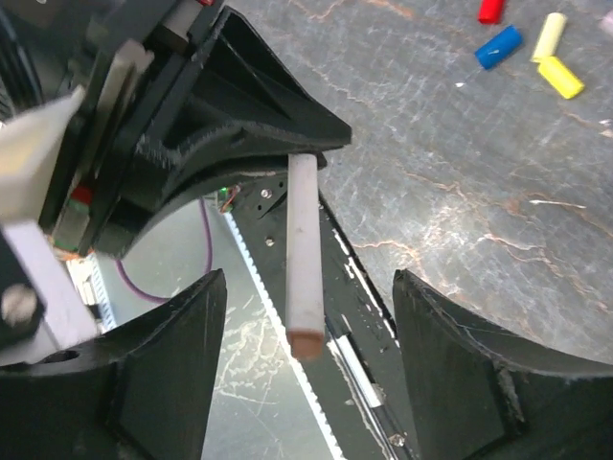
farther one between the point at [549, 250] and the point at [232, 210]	point at [232, 210]
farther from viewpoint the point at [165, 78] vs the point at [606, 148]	point at [606, 148]
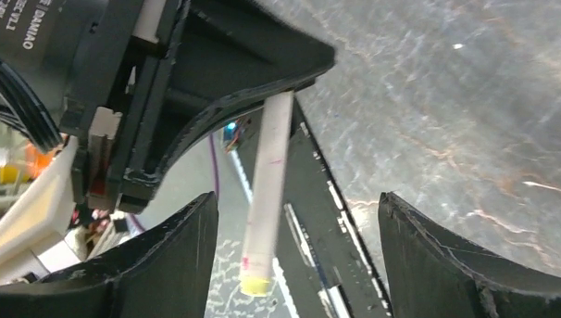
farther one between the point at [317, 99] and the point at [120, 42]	point at [317, 99]
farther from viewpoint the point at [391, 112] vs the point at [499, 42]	point at [391, 112]
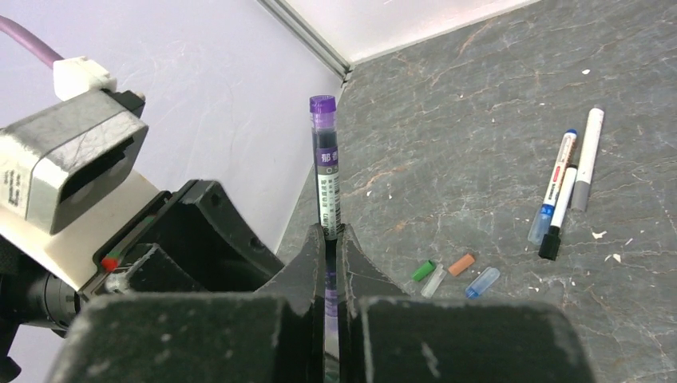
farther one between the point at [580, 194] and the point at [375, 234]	point at [375, 234]
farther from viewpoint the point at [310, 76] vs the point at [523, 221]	point at [310, 76]
